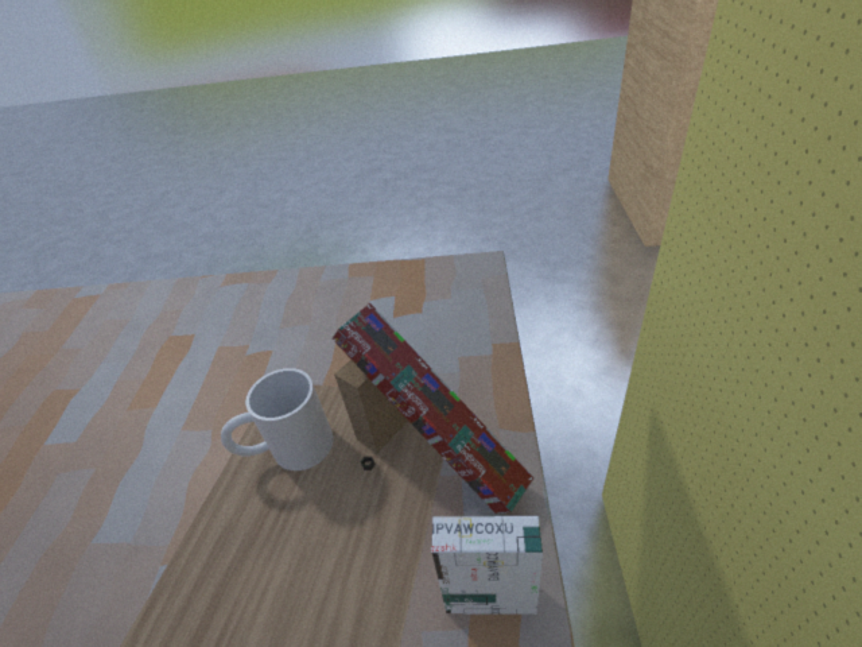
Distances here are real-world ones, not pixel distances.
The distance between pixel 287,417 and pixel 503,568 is 235 millimetres.
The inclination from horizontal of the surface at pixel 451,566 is 90°.
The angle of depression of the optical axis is 42°.
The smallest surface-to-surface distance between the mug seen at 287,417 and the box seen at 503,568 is 181 millimetres.
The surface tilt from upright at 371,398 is 0°.
